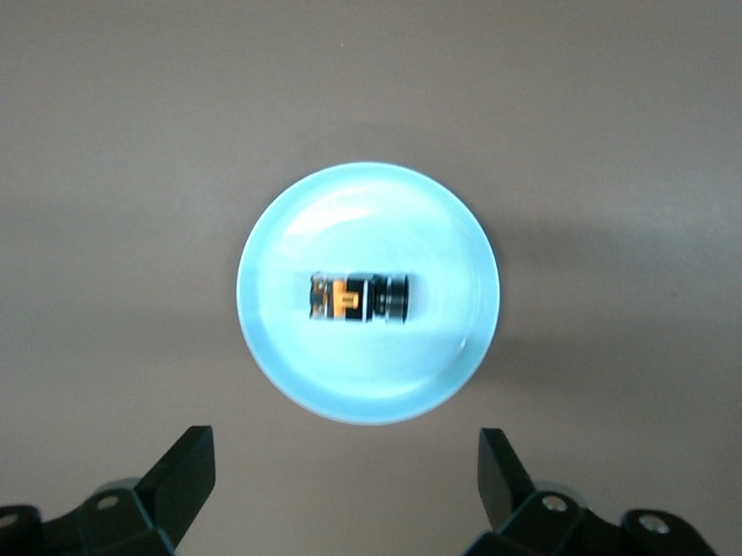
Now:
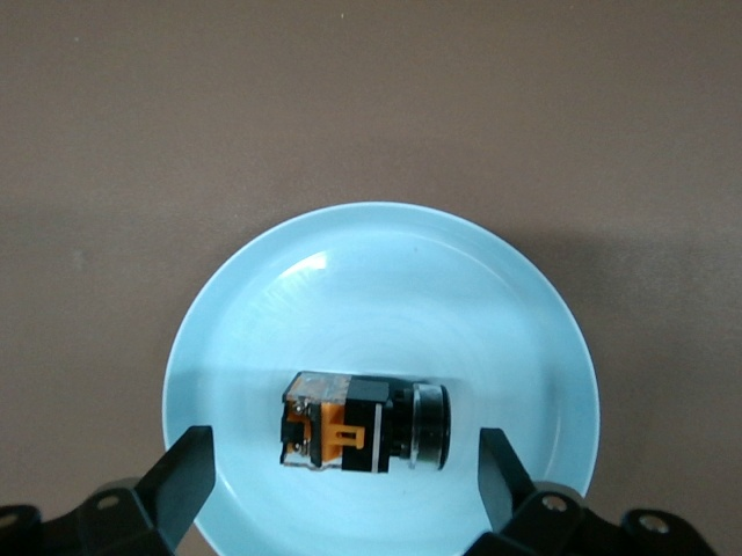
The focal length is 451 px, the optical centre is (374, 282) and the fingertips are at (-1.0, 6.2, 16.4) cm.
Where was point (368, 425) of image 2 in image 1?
[360, 293]
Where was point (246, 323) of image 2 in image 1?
[286, 242]
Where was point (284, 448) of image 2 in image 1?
[311, 309]
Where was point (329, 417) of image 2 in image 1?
[338, 289]
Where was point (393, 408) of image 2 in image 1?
[375, 284]
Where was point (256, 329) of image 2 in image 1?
[293, 245]
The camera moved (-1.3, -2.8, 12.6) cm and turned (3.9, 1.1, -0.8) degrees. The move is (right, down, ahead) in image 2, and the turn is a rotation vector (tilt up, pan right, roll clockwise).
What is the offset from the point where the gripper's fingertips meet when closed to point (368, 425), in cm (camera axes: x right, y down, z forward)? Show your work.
Match in image 1: (360, 293)
Lens distortion: small
With the camera's turn undone = (360, 293) rotated by (-3.9, -1.1, 0.8) degrees = (351, 324)
Parallax in y = 324 - 425 = -101 px
Pixels from centre = 324 - 282 = 42 px
Depth = (focal length * move down - pixels from centre * move ahead) / parallax = (451 * (-2.8) - 42 * 12.6) / (-101) = (-1262.8 - 529.2) / (-101) = -1792 / (-101) = 17.7 cm
Right of the camera = (x - centre x) * depth / focal length = (368 - 374) * 17.7 / 451 = -0.2 cm
Down from the camera = (y - centre y) * depth / focal length = (425 - 282) * 17.7 / 451 = 5.6 cm
From the fingertips = (right, down, depth) - fingertips = (-0.2, 5.6, 17.7) - (-1.0, 6.2, 16.4) = (0.8, -0.6, 1.3) cm
Is that point where the fingertips would close? maybe
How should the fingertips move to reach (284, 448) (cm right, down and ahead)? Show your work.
Match in image 1: (311, 309)
Lens distortion: small
With the camera's turn undone = (311, 309) rotated by (-3.9, -1.1, 0.8) degrees = (301, 339)
Parallax in y = 339 - 448 = -109 px
Pixels from centre = 339 - 282 = 57 px
Depth = (focal length * move down - pixels from centre * move ahead) / parallax = (451 * (-2.8) - 57 * 12.6) / (-109) = (-1262.8 - 718.2) / (-109) = -1981 / (-109) = 18.2 cm
Right of the camera = (x - centre x) * depth / focal length = (284 - 374) * 18.2 / 451 = -3.6 cm
Down from the camera = (y - centre y) * depth / focal length = (448 - 282) * 18.2 / 451 = 6.7 cm
From the fingertips = (right, down, depth) - fingertips = (-3.6, 6.7, 18.2) - (-1.0, 6.2, 16.4) = (-2.6, 0.5, 1.8) cm
Is that point where the fingertips would close? no
